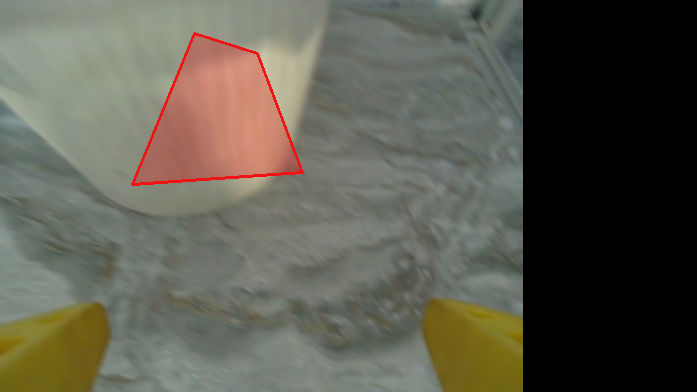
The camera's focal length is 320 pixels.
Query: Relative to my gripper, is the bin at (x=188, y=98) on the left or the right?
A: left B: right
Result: A
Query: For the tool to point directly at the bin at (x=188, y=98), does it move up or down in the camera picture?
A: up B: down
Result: A
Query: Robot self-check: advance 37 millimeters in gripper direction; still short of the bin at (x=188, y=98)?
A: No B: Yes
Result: B
